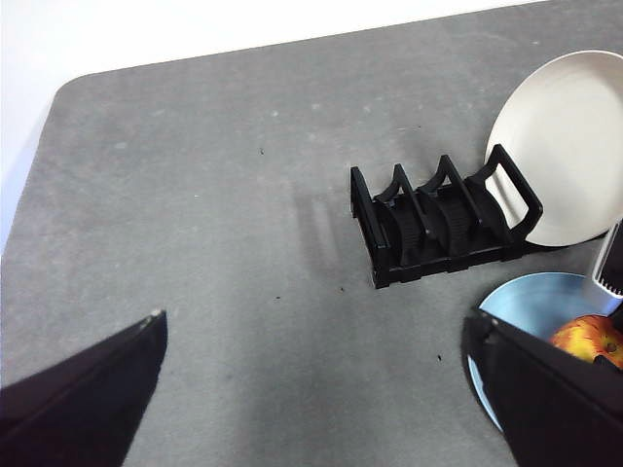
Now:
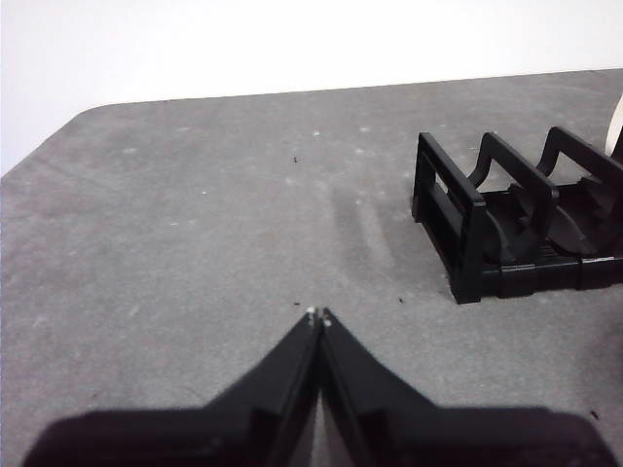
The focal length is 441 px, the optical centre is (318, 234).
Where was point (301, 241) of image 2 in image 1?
[275, 242]
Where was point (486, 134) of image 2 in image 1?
[397, 164]
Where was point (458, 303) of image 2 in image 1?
[377, 288]
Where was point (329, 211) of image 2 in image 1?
[292, 211]
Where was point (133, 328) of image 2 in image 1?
[180, 324]
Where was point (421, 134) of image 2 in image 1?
[352, 167]
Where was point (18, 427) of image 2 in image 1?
hidden
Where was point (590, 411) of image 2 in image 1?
[437, 355]
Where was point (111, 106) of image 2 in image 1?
[82, 78]
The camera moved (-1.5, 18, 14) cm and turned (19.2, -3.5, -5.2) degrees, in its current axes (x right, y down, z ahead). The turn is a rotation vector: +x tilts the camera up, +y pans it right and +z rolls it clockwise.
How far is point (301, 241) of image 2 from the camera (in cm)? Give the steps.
In image 1: (275, 242)
Lens distortion: small
With the camera's turn undone = (275, 242) rotated by (-19.2, 3.5, 5.2) degrees = (293, 393)
Disparity in y = 393 - 241 = 152 px
Pixels from centre = 393 - 234 = 159 px
Depth = (focal length * move down - pixels from centre * move ahead) / disparity = (441 * 18 - 159 * 14) / 152 = (7938 - 2226) / 152 = 5712 / 152 = 37.6 cm
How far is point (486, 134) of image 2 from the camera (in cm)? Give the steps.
In image 1: (397, 164)
Lens distortion: small
With the camera's turn undone = (397, 164) rotated by (-19.2, 3.5, 5.2) degrees = (425, 322)
Disparity in y = 322 - 134 = 188 px
Pixels from centre = 322 - 234 = 88 px
Depth = (focal length * move down - pixels from centre * move ahead) / disparity = (441 * 18 - 88 * 14) / 188 = (7938 - 1232) / 188 = 6706 / 188 = 35.7 cm
